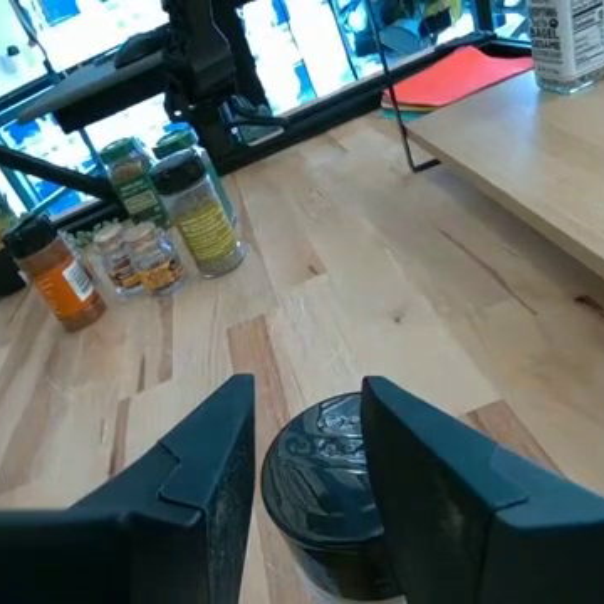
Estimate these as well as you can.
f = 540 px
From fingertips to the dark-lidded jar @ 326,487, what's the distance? 1.0 in.
